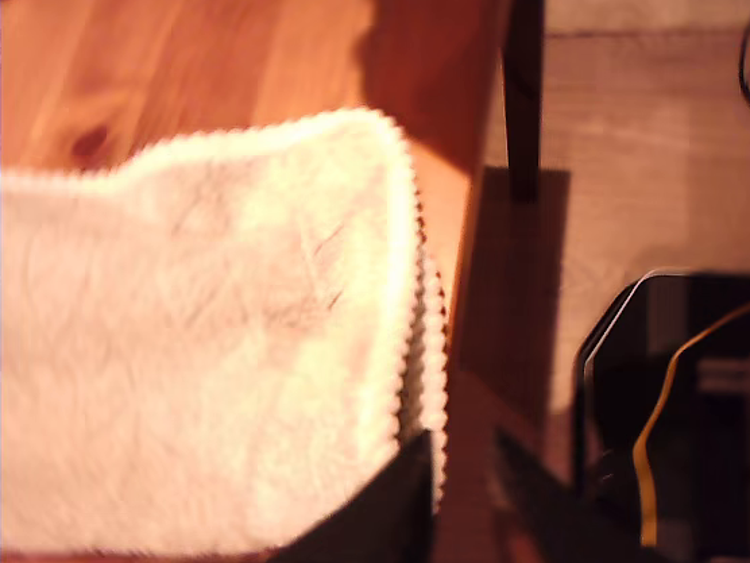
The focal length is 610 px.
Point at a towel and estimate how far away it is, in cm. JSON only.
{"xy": [203, 349], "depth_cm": 20.4}
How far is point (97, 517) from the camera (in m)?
0.197
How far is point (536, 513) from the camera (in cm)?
9.3
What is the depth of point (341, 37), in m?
0.235
